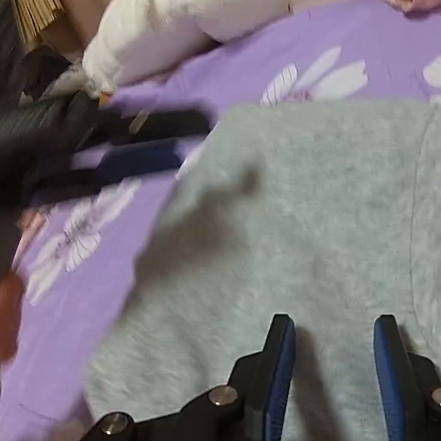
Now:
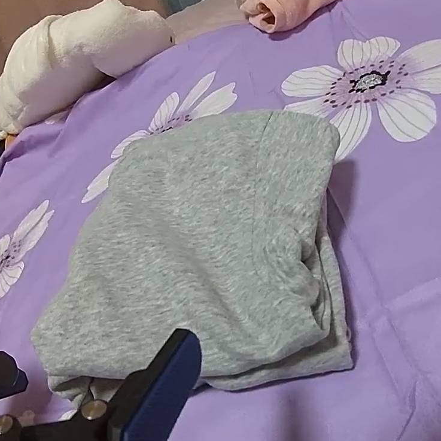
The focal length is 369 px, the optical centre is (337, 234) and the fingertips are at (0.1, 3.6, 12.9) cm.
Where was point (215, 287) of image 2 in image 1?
[344, 338]
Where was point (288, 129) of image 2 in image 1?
out of view
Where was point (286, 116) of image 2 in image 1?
out of view
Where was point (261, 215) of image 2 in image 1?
[423, 250]
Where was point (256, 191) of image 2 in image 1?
[415, 213]
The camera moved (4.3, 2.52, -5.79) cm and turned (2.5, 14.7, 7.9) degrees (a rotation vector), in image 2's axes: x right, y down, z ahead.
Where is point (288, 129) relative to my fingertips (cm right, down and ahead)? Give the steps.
Match in image 1: out of view, so can't triangulate
Depth by eye ≈ 24.7 cm
Right of the camera ≈ -3.4 cm
Down from the camera ≈ -7.3 cm
Offset = (right, down, depth) − fingertips = (-3.4, -7.3, 24.7) − (0.1, 3.6, 12.9) = (-3.5, -10.9, 11.8) cm
Is that point where the fingertips would close? no
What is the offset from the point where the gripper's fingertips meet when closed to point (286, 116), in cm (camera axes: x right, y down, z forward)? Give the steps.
Match in image 1: out of view, so can't triangulate
Depth by eye ≈ 25.3 cm
Right of the camera ≈ -3.6 cm
Down from the camera ≈ -8.4 cm
Offset = (right, down, depth) − fingertips = (-3.6, -8.4, 25.3) − (0.1, 3.6, 12.9) = (-3.7, -12.0, 12.4) cm
Is that point where the fingertips would close? no
